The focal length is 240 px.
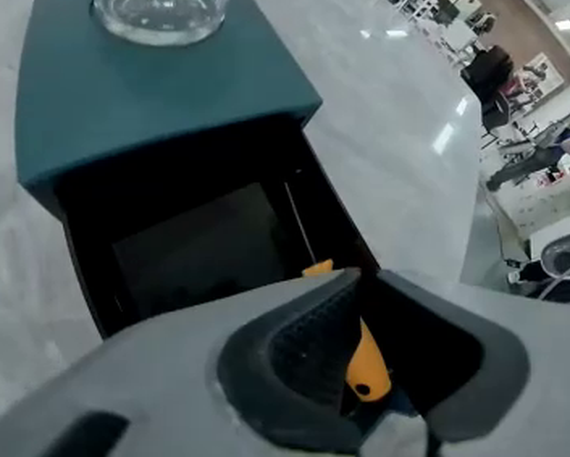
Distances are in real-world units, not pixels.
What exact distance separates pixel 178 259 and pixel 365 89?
29.1cm

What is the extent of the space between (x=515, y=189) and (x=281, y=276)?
3419 millimetres

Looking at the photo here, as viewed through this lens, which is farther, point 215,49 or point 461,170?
point 461,170

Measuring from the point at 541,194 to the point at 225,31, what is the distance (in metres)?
3.423

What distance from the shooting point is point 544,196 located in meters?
1.804

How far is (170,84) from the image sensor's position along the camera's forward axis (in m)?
0.110

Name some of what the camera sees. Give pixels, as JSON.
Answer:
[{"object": "orange handle", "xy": [365, 370]}]

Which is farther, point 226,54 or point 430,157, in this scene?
point 430,157

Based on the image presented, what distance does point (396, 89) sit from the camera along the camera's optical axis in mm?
313

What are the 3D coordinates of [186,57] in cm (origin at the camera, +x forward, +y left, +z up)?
(11.5, 6.0, 8.7)

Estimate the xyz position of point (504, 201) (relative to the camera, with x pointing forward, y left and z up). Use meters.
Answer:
(2.252, -2.667, 0.163)

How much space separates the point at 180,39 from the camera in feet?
0.354

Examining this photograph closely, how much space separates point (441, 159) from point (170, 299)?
355 mm

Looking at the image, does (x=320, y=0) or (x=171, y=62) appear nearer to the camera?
(x=171, y=62)

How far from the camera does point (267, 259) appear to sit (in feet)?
0.625

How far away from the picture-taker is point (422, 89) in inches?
13.95

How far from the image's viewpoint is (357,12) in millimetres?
366

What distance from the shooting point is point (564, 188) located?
1575 mm
